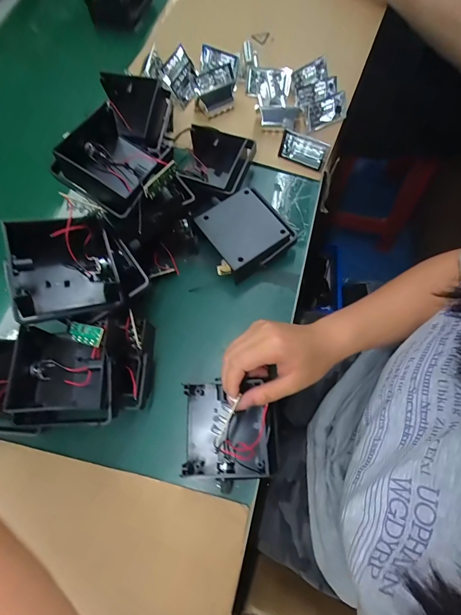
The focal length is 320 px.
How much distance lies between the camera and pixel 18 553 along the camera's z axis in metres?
0.23

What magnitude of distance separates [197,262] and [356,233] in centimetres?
84.5

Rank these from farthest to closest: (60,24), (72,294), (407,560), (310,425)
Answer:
(60,24) → (310,425) → (72,294) → (407,560)

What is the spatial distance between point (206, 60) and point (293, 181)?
0.28 metres

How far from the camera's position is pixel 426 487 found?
230 mm

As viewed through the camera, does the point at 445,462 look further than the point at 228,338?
No

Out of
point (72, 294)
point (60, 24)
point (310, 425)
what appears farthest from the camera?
point (60, 24)

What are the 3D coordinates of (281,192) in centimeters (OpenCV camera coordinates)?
(6.9, -15.5, 43.1)

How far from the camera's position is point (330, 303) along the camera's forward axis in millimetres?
1145

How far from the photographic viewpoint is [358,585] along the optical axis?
0.21m

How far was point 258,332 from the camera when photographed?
30.0 centimetres

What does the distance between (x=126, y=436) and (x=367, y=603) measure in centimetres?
24.7

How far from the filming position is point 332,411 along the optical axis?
455 millimetres

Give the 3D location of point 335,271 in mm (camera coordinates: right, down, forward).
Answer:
(382, -130, 1171)

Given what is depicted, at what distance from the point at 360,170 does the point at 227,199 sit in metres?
0.84

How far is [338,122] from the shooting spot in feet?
1.51

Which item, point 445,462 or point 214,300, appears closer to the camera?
point 445,462

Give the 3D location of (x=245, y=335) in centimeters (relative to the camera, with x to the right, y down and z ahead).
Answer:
(1.4, 2.7, 31.1)

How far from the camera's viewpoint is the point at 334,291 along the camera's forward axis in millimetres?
1161

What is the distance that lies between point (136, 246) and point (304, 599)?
0.54 m

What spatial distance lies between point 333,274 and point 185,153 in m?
0.83

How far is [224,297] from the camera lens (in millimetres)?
384

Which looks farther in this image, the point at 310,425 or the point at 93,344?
the point at 310,425
